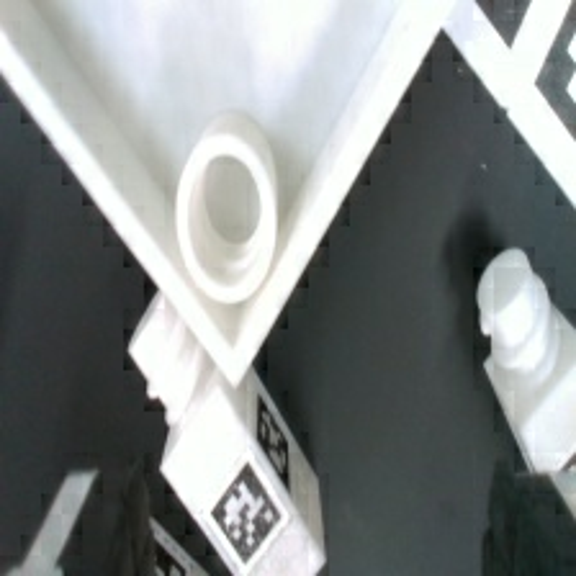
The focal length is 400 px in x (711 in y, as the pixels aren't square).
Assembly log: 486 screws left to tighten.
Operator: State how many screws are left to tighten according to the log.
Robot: There are 486 screws left to tighten.
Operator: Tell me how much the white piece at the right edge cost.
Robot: Can't tell from the photo.
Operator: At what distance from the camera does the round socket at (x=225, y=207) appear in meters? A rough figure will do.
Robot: 0.16
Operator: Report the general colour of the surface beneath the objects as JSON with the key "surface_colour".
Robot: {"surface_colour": "dark grey"}
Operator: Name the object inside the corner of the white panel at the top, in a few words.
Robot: A hollow white cylinder
